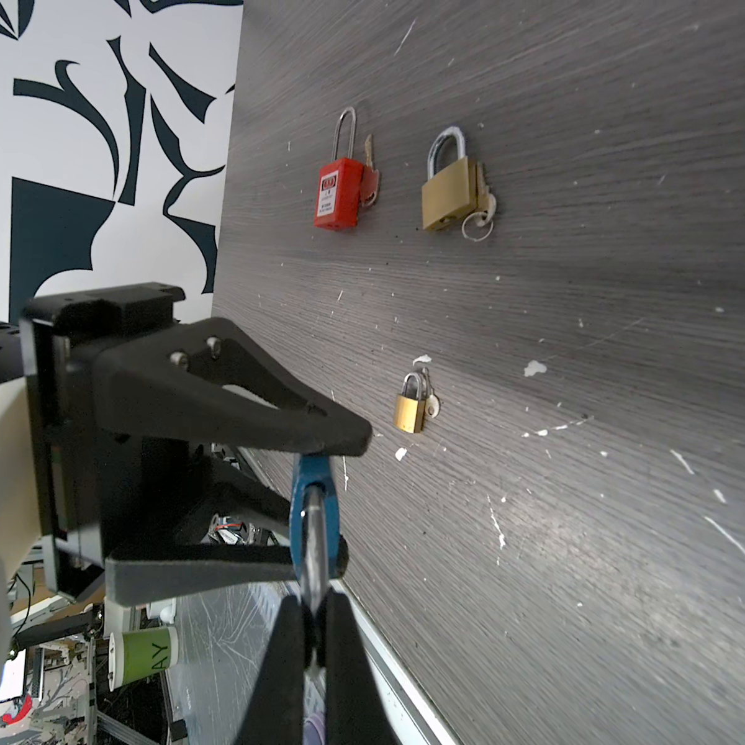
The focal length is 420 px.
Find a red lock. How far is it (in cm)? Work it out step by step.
Location: (338, 195)
Opposite edges: (334, 229), (351, 106)
Size in the image = sqrt((351 - 334)^2 + (229 - 106)^2) = 124 px
Actual size: about 10.5 cm
Depth = focal length * actual size / size in the image = 420 * 10.5 / 124 = 35.6 cm
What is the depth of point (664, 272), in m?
0.157
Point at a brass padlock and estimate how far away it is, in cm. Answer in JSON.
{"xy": [417, 389], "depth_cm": 26.6}
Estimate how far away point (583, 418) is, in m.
0.179
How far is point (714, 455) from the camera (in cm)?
14.2
